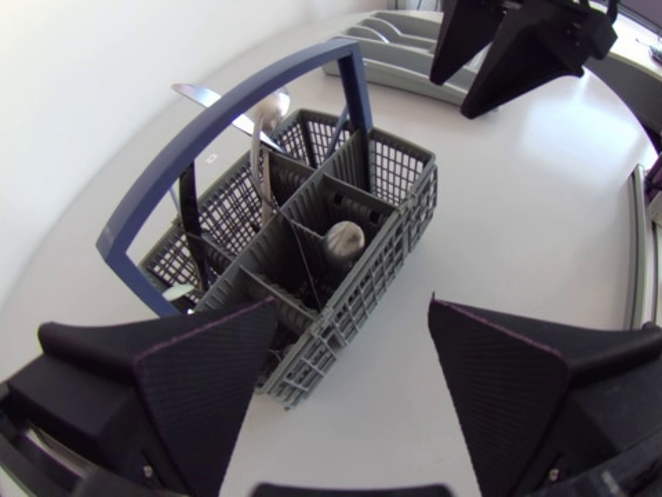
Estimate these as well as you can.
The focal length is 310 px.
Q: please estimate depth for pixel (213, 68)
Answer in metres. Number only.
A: 0.636
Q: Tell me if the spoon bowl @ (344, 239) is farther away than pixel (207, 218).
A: no
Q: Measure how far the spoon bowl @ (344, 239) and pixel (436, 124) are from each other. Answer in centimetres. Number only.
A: 32.1
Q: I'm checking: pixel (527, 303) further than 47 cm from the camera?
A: no
